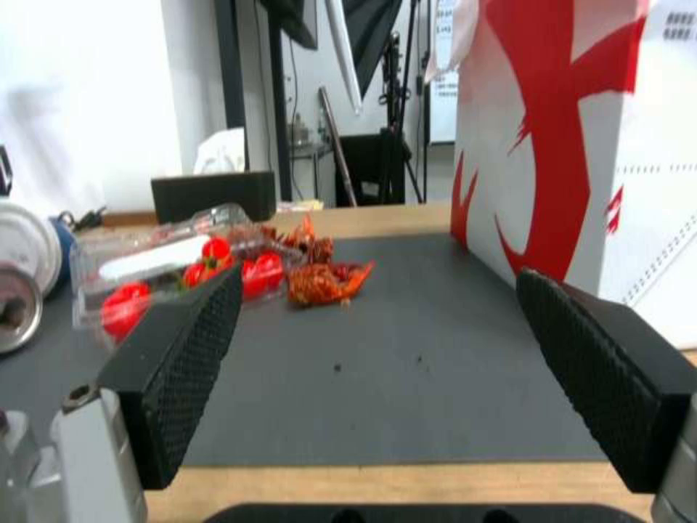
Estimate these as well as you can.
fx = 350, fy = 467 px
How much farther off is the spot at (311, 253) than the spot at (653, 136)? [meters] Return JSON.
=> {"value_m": 0.222}
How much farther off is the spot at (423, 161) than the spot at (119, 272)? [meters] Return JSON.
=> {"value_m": 2.161}
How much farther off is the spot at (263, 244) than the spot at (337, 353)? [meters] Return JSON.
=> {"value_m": 0.166}
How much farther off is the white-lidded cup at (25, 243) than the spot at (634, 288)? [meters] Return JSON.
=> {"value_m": 0.147}
